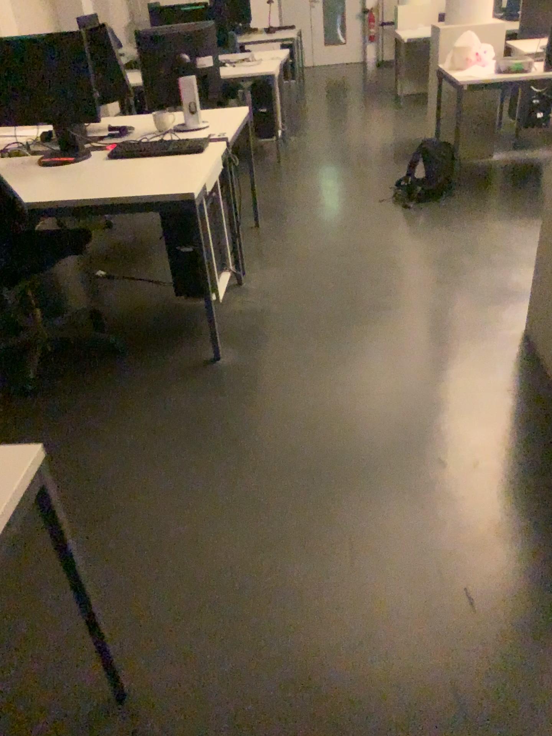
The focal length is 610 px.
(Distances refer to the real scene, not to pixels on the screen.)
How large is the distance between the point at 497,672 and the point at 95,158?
262 centimetres

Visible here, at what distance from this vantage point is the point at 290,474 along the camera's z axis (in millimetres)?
1984

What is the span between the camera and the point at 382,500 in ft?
6.08

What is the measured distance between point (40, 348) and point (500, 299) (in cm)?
216

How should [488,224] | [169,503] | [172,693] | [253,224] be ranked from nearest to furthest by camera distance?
[172,693], [169,503], [488,224], [253,224]

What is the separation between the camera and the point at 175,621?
5.08 ft

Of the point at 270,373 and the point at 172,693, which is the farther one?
the point at 270,373

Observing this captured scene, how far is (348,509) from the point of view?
184 cm

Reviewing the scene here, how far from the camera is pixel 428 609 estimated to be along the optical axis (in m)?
1.52

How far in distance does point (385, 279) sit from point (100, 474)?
1810 millimetres

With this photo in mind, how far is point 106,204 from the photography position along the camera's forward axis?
232cm

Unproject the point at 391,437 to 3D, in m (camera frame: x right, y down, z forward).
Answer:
(0.40, 0.27, 2.10)

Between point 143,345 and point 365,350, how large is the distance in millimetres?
1022

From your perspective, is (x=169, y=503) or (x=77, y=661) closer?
(x=77, y=661)

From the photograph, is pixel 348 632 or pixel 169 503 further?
pixel 169 503

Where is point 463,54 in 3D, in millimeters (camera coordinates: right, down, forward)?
(1281, -2080, 4121)

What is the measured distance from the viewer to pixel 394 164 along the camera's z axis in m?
4.99

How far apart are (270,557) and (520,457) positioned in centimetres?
88

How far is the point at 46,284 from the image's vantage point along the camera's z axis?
3.37m

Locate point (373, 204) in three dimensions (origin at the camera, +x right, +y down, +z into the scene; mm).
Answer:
(683, -1075, 4172)

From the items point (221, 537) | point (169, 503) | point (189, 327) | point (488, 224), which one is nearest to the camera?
point (221, 537)

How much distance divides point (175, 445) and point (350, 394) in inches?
27.4

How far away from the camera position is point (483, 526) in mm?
1729
